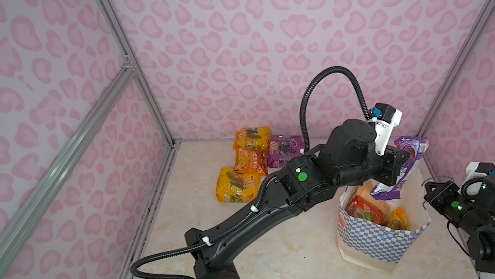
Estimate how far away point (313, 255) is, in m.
0.89
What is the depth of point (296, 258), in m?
0.88
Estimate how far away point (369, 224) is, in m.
0.68
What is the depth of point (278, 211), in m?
0.42
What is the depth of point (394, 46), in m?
0.94
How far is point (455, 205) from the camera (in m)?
0.55
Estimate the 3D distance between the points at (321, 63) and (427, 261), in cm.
79.2
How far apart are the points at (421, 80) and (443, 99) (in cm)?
12.9
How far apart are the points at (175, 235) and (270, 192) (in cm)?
64.7
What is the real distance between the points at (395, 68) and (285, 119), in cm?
49.0
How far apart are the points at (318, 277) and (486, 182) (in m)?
0.56
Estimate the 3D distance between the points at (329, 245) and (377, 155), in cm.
51.4
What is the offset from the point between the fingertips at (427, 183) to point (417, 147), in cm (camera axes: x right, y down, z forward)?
-7.6, -8.9, -9.5
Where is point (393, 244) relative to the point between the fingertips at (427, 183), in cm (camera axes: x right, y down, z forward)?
-7.4, 16.6, 3.1
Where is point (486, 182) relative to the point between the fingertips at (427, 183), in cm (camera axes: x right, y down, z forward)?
-0.5, -2.0, -20.0
